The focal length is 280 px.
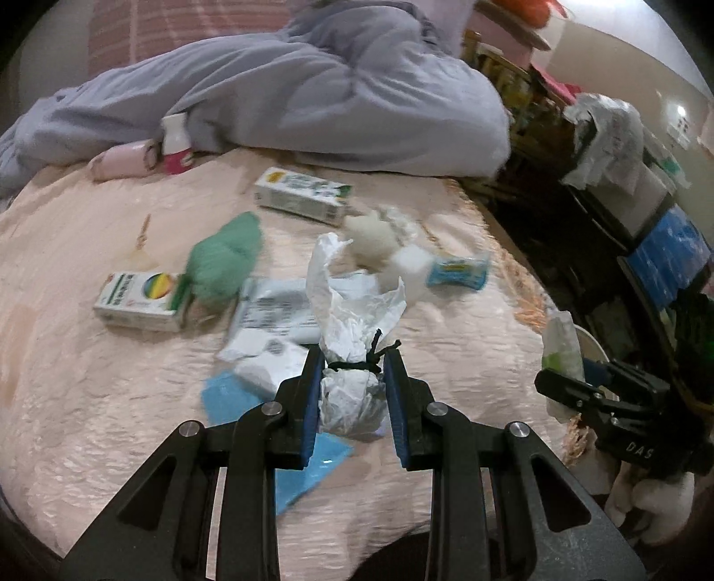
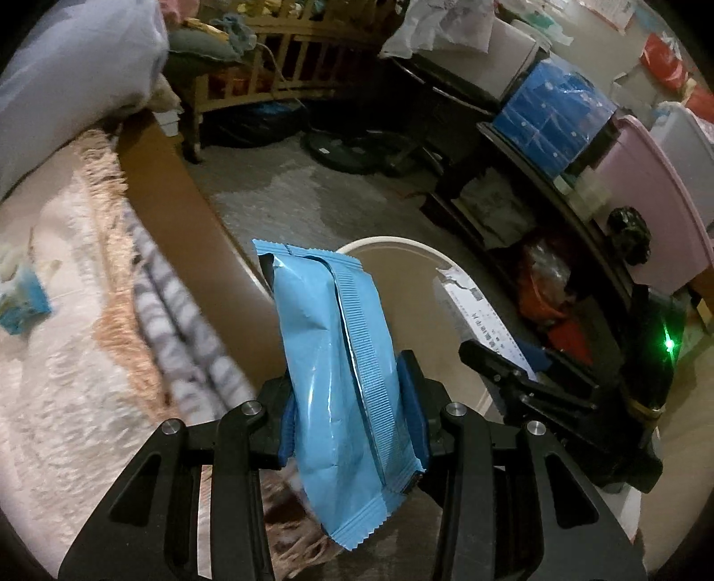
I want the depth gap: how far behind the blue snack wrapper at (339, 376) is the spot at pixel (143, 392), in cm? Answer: 2.3 cm
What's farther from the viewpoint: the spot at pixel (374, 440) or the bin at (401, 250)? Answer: the bin at (401, 250)
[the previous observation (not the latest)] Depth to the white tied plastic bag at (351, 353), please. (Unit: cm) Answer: 12.4 cm
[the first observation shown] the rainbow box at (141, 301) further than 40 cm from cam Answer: no
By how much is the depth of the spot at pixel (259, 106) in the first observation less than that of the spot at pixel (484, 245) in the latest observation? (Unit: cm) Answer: 58.4 cm
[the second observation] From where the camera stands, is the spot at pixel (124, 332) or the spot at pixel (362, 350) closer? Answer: the spot at pixel (362, 350)
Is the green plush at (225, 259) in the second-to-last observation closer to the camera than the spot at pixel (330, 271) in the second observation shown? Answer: no
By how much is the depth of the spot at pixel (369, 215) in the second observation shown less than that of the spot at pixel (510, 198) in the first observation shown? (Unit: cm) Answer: 24.8 cm
